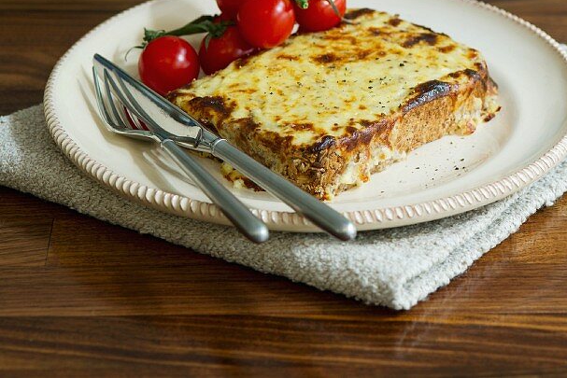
<question>Sanity check: how long is the croque monsieur sandwich really in cm? No need to be exact.</question>
<answer>approx. 16 centimetres</answer>
<question>Distance of the croque monsieur sandwich from the lens in cm? No need to be exact.</question>
<answer>approx. 95 centimetres</answer>
<question>Between the silver cutlery near (232,157) and the fork near (183,158), how far is it in cm? No need to be exact.</question>
<answer>approx. 3 centimetres</answer>
